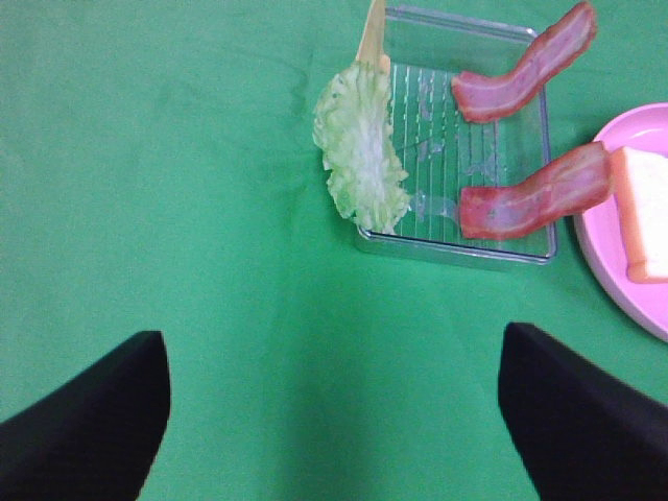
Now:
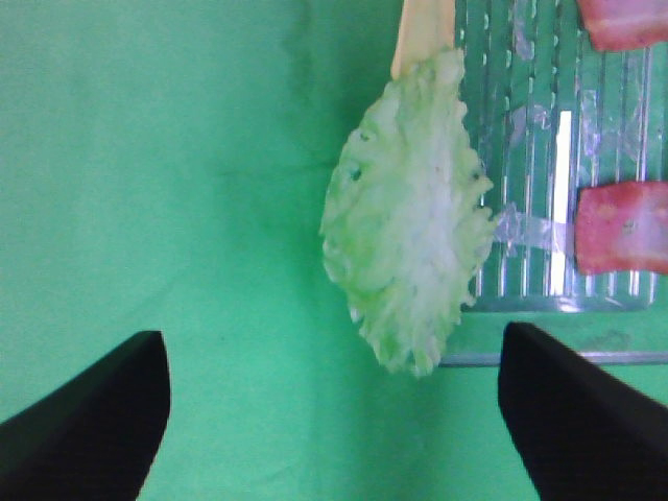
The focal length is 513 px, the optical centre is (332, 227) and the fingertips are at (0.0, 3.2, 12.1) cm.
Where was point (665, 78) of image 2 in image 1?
[505, 140]
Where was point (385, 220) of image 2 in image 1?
[346, 131]
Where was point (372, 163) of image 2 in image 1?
[342, 96]
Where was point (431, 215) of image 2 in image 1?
[371, 148]
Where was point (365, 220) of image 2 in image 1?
[336, 123]
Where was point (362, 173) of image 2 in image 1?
[337, 97]
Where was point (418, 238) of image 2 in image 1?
[363, 154]
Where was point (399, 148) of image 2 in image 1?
[356, 99]
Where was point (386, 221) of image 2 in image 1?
[346, 131]
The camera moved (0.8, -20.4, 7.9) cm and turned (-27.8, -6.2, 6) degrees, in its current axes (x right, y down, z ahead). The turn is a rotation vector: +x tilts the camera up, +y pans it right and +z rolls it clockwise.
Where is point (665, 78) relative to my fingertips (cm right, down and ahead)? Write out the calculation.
In image 1: (505, 140)
Lens distortion: small
Without the rotation = (505, 140) rotated by (27.8, 6.2, -6) degrees = (597, -209)
Parallax in y = -209 - 78 = -287 px
Pixels from centre = -209 - 227 = -436 px
Depth = (focal length × move down - pixels from centre × move ahead) / parallax = (513 × (-20.4) - (-436) × 7.9) / (-287) = (-10465.2 - (-3444.4)) / (-287) = -7020.8 / (-287) = 24.5 cm
Right of the camera ≈ 15.7 cm
Down from the camera ≈ -7.1 cm
From the fingertips = (right, down, depth) - fingertips = (15.7, -7.1, 24.5) - (0.0, 3.2, 12.1) = (15.7, -10.3, 12.4) cm
Would closing now pinch that exact spot? no
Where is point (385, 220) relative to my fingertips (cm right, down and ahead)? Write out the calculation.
In image 1: (346, 131)
Lens distortion: small
Without the rotation = (346, 131) rotated by (27.8, 6.2, -6) degrees = (385, -187)
Parallax in y = -187 - 220 = -407 px
Pixels from centre = -187 - 227 = -414 px
Depth = (focal length × move down - pixels from centre × move ahead) / parallax = (513 × (-20.4) - (-414) × 7.9) / (-407) = (-10465.2 - (-3270.6)) / (-407) = -7194.6 / (-407) = 17.7 cm
Right of the camera = (x - centre x) × depth / focal length = (385 - 332) × 17.7 / 513 = 1.8 cm
Down from the camera = (y - centre y) × depth / focal length = (220 - 227) × 17.7 / 513 = -0.2 cm
From the fingertips = (right, down, depth) - fingertips = (1.8, -0.2, 17.7) - (0.0, 3.2, 12.1) = (1.8, -3.4, 5.6) cm
Would closing now pinch that exact spot? no
